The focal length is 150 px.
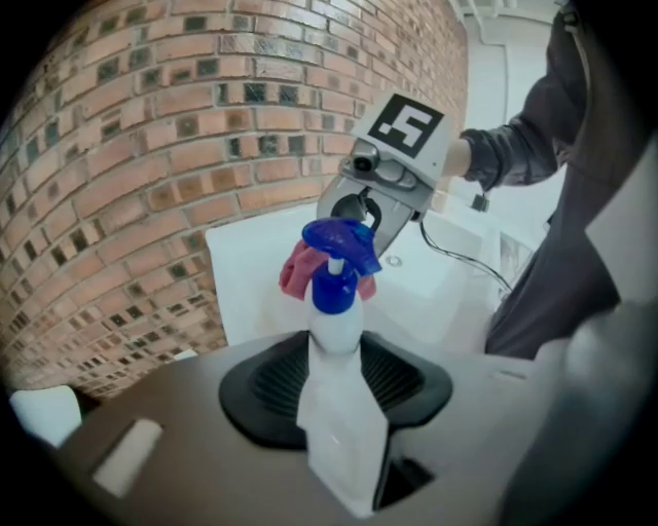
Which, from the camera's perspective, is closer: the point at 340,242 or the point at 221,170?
the point at 340,242

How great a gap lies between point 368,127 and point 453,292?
35.5 cm

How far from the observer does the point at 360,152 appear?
119 mm

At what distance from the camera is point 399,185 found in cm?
12.8

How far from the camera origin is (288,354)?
0.230 feet

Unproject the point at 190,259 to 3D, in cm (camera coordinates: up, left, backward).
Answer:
(0.2, 34.9, -30.9)

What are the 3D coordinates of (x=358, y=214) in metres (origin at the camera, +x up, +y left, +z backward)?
(0.057, -0.034, -0.185)

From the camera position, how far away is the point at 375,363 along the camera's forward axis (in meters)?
0.08

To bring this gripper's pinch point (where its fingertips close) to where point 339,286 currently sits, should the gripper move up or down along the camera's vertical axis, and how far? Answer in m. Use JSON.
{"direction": "up", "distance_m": 0.040}

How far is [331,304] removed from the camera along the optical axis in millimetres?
85

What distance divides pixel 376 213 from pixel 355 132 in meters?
0.08

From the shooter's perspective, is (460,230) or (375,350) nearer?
(375,350)

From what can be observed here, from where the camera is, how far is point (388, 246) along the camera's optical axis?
145mm

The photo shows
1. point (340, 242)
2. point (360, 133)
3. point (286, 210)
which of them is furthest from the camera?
point (286, 210)

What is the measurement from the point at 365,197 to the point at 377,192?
0.53 inches

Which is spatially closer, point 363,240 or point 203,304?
point 363,240

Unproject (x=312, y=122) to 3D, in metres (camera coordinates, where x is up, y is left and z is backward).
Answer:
(0.359, 0.049, -0.324)

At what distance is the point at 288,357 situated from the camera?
0.07 metres

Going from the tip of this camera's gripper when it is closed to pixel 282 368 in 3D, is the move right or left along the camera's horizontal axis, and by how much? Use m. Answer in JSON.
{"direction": "left", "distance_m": 0.032}

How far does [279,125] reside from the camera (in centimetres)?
28.6

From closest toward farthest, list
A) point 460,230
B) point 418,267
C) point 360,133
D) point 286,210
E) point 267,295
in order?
point 360,133
point 267,295
point 418,267
point 286,210
point 460,230

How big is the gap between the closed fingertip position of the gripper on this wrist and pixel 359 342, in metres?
0.02

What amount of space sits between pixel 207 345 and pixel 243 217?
0.52m

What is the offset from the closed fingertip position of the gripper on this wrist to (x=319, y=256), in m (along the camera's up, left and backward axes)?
(0.056, 0.017, -0.010)

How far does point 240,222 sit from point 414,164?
37.7 cm

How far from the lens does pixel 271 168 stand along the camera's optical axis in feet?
1.10

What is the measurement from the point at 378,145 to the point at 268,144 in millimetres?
314
